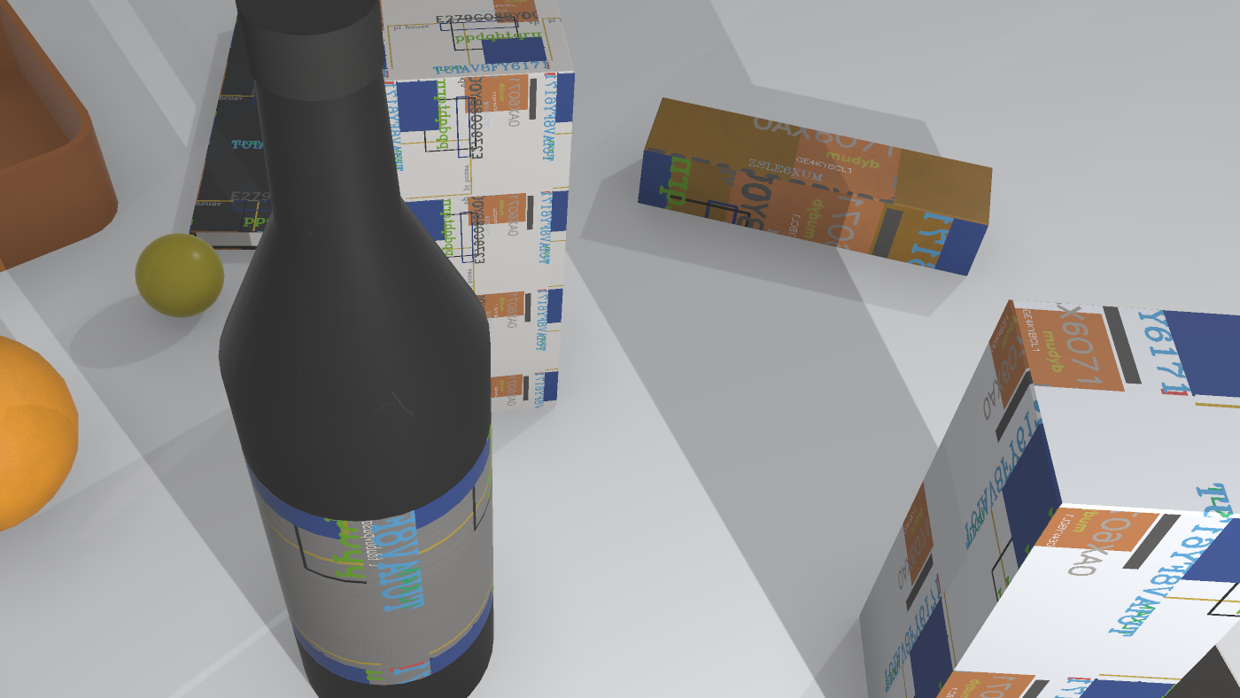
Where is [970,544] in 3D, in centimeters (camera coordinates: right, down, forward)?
(10.9, 6.1, 38.1)

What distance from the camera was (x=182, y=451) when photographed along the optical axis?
0.54m

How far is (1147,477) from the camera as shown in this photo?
322mm

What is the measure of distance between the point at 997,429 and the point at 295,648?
286mm

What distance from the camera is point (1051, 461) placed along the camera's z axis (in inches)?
12.74

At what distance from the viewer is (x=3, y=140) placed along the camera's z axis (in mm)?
655

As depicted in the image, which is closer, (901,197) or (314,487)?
(314,487)

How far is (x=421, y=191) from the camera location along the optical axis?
454mm

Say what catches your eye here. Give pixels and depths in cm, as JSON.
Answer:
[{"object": "bottle", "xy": [360, 378], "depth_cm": 31.7}]

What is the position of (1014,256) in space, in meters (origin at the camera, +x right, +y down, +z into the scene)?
(0.212, -0.050, 0.659)

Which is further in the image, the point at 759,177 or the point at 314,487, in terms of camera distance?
the point at 759,177

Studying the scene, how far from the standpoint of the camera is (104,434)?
0.54 meters

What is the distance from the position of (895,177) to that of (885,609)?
25.2cm

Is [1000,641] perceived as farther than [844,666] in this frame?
No

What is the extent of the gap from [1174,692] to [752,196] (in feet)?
1.00

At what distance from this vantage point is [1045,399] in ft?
1.11

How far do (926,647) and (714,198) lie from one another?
0.977 ft

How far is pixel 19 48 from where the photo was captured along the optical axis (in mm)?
656
